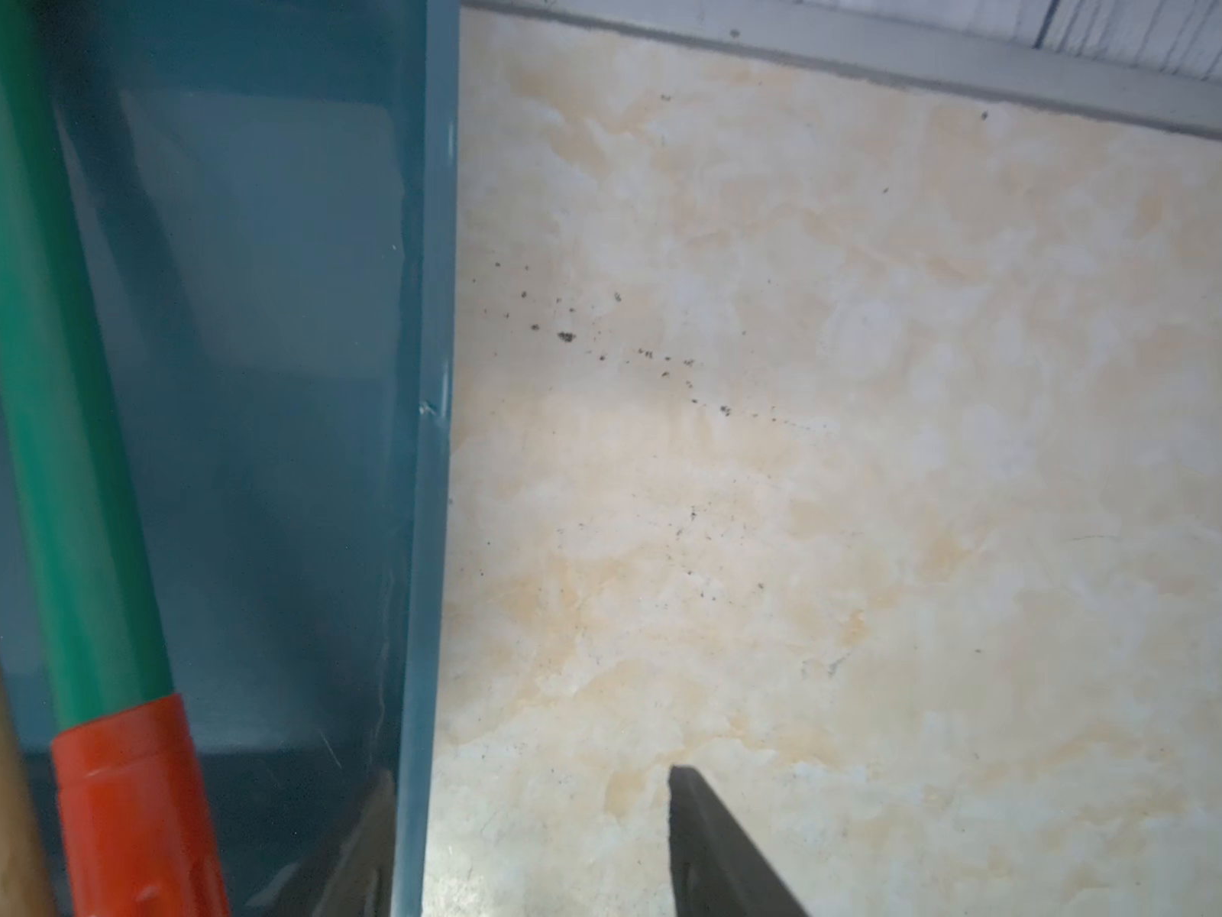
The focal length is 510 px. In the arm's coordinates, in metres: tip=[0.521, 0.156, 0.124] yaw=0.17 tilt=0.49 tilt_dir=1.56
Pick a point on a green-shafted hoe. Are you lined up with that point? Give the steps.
Green-shafted hoe: pixel (43, 396)
Spot straight below the gripper: (516, 627)
Gap right in the picture ≈ -0.117 m
Gap up in the picture ≈ 0.069 m
Picture right, in the arm's axes = (cos(yaw), sin(yaw)) = (cos(0.17), sin(0.17)) = (0.986, 0.169)
Picture up, in the arm's axes = (-sin(yaw), cos(yaw)) = (-0.169, 0.986)
Move = gap right · picture right + gap up · picture up = -0.117 · (0.986, 0.169) + 0.069 · (-0.169, 0.986) = (-0.127, 0.048) m
New position = tip + move = (0.521, 0.156) + (-0.127, 0.048) = (0.394, 0.204) m
Length of the move = √((-0.127)² + 0.048²) = 0.136 m
Lined up (within 0.02 m)? 0.136 ≥ 0.02, so no
